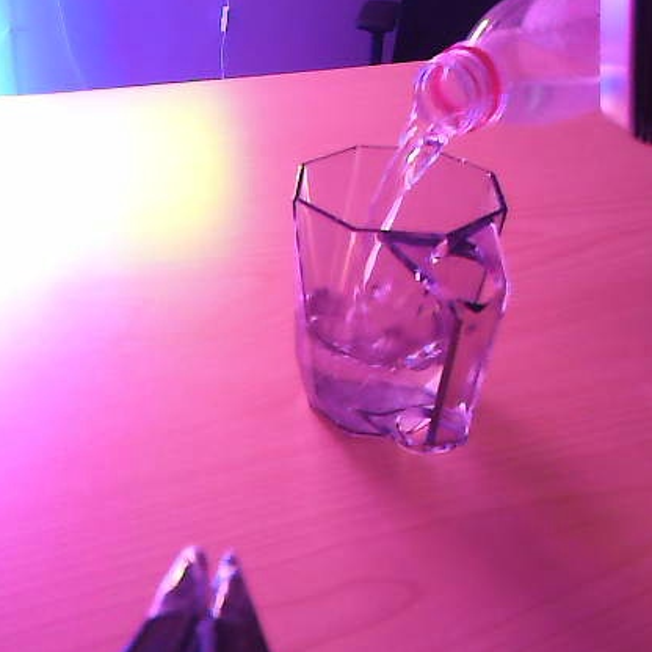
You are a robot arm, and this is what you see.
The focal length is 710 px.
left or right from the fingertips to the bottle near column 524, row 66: Right.
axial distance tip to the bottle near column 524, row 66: 22.9 cm.
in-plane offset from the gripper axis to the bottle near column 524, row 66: 10.3 cm right and 2.2 cm up.
